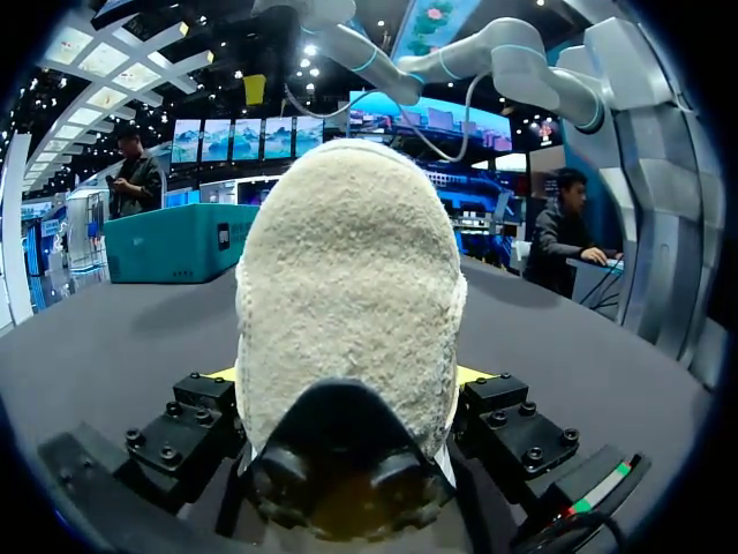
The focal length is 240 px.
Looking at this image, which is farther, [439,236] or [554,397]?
[554,397]

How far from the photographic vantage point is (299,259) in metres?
0.061

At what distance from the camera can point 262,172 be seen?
14.230ft

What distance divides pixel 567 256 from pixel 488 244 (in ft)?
5.143

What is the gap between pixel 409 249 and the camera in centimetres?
6.3

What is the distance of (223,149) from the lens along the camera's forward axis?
3.984 m

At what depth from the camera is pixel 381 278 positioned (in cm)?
6.1

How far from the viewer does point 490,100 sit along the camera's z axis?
10.493 ft

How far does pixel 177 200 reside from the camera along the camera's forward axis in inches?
155.31

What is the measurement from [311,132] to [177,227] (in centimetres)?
495.4

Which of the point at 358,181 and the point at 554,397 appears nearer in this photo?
the point at 358,181

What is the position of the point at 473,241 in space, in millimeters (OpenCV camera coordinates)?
(1194, -375, 2411)

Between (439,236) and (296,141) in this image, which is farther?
(296,141)

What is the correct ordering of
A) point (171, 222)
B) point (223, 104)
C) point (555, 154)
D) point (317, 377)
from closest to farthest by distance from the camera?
point (317, 377) → point (171, 222) → point (555, 154) → point (223, 104)

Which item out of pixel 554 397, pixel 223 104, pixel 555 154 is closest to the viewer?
pixel 554 397

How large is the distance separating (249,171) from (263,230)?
5232 mm

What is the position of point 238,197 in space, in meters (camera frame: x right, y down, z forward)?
(-2.519, -1.602, 4.333)

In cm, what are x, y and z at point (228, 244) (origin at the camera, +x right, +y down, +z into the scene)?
(-28.8, -7.1, 47.0)

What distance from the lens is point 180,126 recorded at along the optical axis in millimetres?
3431

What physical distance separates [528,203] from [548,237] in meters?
3.996

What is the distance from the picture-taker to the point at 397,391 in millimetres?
56

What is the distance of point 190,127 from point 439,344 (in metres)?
6.038

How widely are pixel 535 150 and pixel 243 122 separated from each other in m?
5.912
